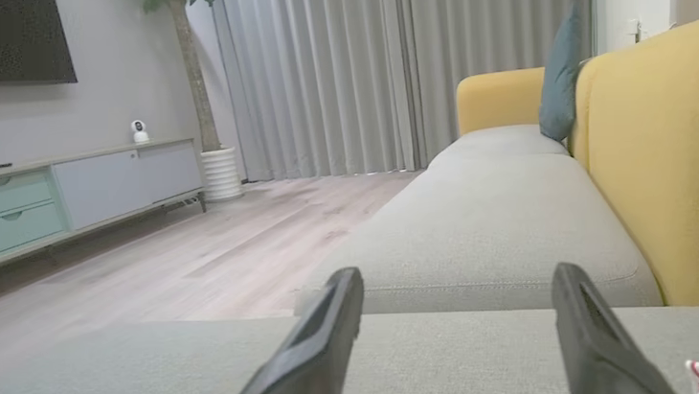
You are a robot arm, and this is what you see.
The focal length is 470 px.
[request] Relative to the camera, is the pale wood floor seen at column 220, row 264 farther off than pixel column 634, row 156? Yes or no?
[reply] Yes.
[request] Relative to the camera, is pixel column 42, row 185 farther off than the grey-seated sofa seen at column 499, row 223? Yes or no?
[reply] Yes.
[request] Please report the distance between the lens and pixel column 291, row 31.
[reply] About 412.9 centimetres.
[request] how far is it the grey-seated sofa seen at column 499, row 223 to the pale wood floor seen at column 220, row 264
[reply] The distance is about 159.5 centimetres.
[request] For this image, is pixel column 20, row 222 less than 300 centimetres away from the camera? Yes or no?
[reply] Yes.
